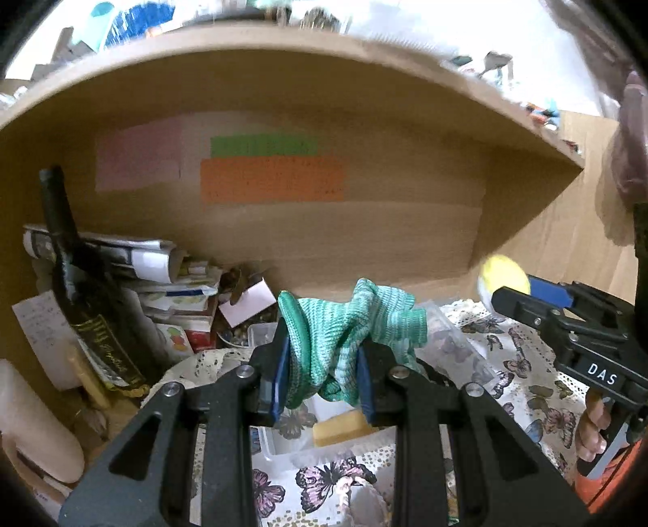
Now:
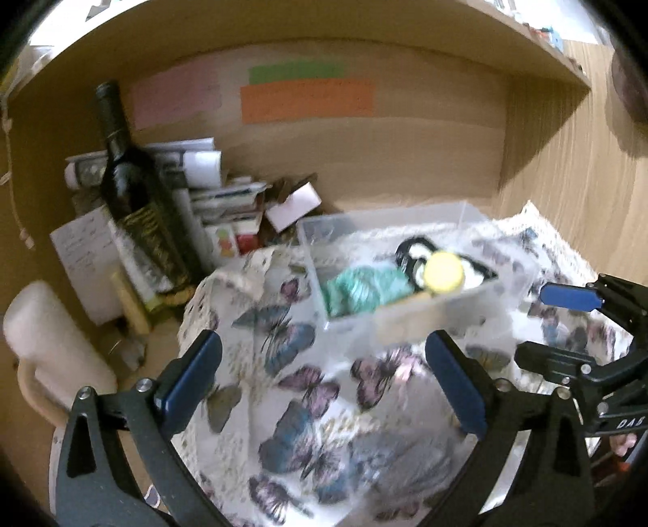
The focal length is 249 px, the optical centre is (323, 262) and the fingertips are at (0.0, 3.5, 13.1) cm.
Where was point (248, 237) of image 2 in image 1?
[200, 334]
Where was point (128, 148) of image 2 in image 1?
[75, 248]
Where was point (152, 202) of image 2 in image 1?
[100, 316]
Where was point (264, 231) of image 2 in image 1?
[218, 323]
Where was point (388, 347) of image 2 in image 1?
[332, 458]
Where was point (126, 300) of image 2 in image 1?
[85, 380]
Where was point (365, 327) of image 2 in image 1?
[307, 443]
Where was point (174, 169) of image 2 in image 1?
[123, 265]
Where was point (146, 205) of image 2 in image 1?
[95, 318]
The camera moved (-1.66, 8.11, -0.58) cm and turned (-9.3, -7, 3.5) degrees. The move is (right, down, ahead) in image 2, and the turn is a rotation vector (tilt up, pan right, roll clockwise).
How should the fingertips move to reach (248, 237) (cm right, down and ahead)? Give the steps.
Same point in image 1: (200, 334)
Lens distortion: too large to triangulate
Depth by eye ≈ 30.1 cm
Right of the camera ≈ -9.5 cm
Down from the camera ≈ -3.1 cm
Offset = (right, down, depth) - fingertips = (-9.5, -3.1, 30.1) - (0.0, 3.5, 13.1) = (-9.5, -6.6, 17.0) cm
Would the fingertips close on that exact spot? no
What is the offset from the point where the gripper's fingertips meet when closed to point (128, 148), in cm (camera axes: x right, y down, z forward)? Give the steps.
Same point in image 1: (75, 248)
Lens distortion: too large to triangulate
Depth by eye ≈ 15.7 cm
Right of the camera ≈ -17.9 cm
Down from the camera ≈ -10.4 cm
Offset = (right, down, depth) - fingertips = (-17.9, -10.4, 15.7) - (0.0, 3.5, 13.1) = (-17.9, -13.9, 2.6) cm
Would the fingertips close on that exact spot? no
